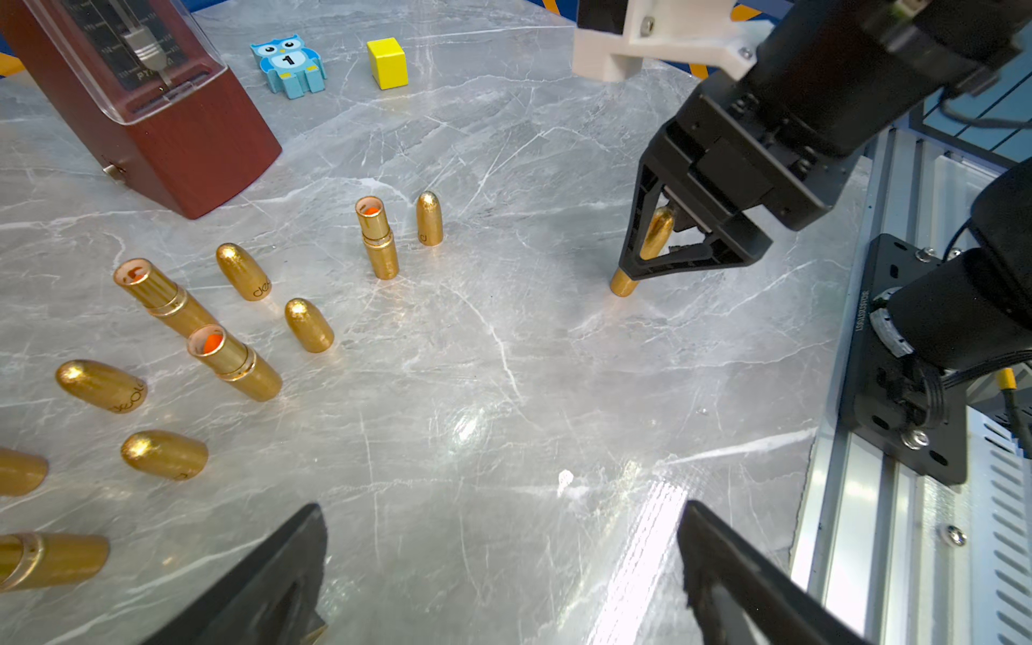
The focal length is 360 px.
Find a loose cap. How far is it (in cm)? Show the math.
Position in the image: (429, 219)
Opposite edges: (426, 190), (432, 246)
Apparent size = √((432 - 426)² + (246 - 190)²) = 56 px
Actual size ≈ 4.0 cm
Depth = focal length × actual size / apparent size = 360 × 4.0 / 56 = 25.7 cm
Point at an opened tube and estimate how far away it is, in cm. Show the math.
Position in the image: (377, 239)
Opposite edges: (364, 197), (391, 278)
Apparent size = √((391 - 364)² + (278 - 197)²) = 85 px
Actual size ≈ 5.7 cm
Depth = focal length × actual size / apparent size = 360 × 5.7 / 85 = 24.1 cm
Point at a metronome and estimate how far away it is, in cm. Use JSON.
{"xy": [138, 101], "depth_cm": 22.2}
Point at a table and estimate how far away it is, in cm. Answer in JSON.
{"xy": [501, 364], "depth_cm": 23.8}
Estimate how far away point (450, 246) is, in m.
0.28
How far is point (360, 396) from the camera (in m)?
0.22
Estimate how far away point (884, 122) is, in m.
0.14
